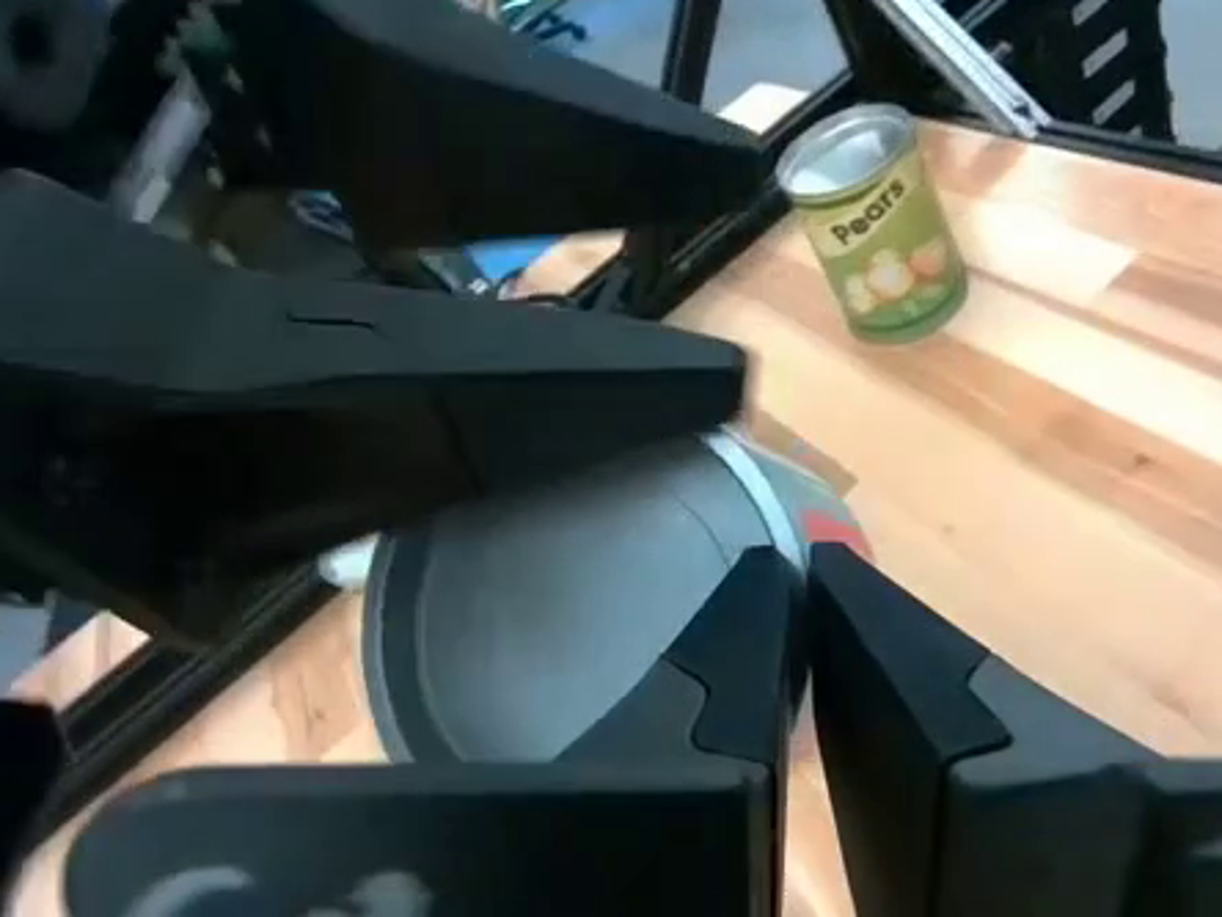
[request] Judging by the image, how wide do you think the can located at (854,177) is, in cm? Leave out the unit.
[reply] 6.2
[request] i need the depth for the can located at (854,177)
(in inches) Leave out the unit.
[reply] 15.9
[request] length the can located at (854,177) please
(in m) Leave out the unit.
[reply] 0.116
